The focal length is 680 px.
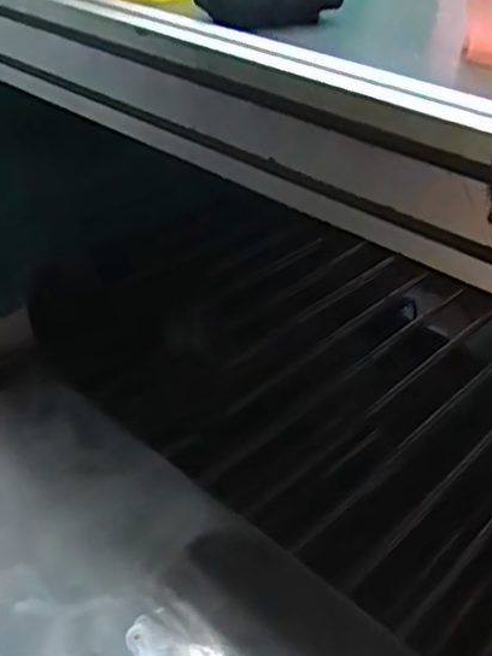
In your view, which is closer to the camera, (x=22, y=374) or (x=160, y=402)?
(x=22, y=374)

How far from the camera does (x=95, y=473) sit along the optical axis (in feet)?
2.221

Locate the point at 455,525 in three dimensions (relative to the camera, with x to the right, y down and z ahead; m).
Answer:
(0.274, 0.258, 0.861)

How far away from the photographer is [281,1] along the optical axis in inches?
19.38

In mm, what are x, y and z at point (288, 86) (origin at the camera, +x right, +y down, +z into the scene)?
(25, -136, 393)

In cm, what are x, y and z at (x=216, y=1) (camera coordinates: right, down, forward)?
(-1.9, -22.1, 48.1)

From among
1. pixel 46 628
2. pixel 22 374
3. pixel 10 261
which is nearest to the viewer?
pixel 46 628

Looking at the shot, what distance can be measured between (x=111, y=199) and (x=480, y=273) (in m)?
0.394

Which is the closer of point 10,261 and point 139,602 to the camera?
point 139,602

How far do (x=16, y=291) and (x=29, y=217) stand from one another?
11.4cm

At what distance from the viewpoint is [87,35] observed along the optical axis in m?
0.516

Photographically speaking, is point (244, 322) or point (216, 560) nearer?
point (216, 560)

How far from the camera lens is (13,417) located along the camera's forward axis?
2.444 feet

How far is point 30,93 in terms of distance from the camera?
0.594 metres

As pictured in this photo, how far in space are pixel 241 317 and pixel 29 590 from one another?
0.395m

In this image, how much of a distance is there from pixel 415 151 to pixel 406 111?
21mm

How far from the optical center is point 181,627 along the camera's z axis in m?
0.539

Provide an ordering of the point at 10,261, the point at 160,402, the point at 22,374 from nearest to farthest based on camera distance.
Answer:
the point at 10,261
the point at 22,374
the point at 160,402

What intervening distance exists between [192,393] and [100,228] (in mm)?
292

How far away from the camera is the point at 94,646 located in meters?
0.531

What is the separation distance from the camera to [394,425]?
99.1cm

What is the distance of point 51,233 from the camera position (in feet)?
2.221

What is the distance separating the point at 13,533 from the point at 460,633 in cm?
49.4
